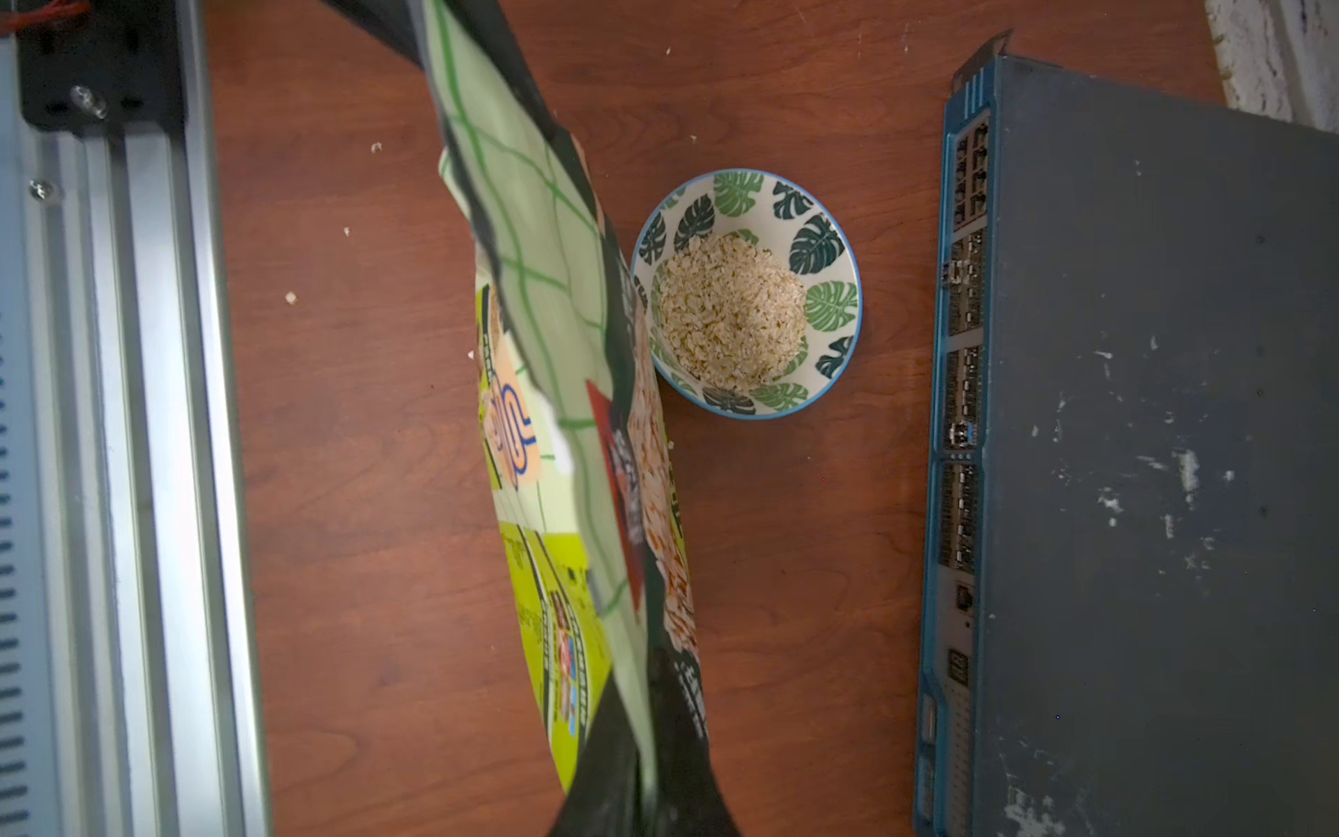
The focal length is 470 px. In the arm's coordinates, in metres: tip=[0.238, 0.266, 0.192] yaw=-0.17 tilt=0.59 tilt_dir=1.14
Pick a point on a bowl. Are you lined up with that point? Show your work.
Bowl: pixel (827, 240)
Going straight down, the gripper lands at: (595, 538)
Error right in the image ≈ 0.120 m
Error up in the image ≈ 0.153 m
Image right, in the arm's axes = (cos(yaw), sin(yaw)) = (cos(-0.17), sin(-0.17)) = (0.986, -0.169)
Image up, in the arm's axes = (-sin(yaw), cos(yaw)) = (0.169, 0.986)
Move = error right * image right + error up * image up = 0.120 * (0.986, -0.169) + 0.153 * (0.169, 0.986) = (0.144, 0.131) m
Target = tip + move = (0.238, 0.266) + (0.144, 0.131) = (0.382, 0.397) m
Length of the move = sqrt(0.144^2 + 0.131^2) = 0.195 m
Lined up (within 0.02 m)? 0.195 >= 0.02, so no
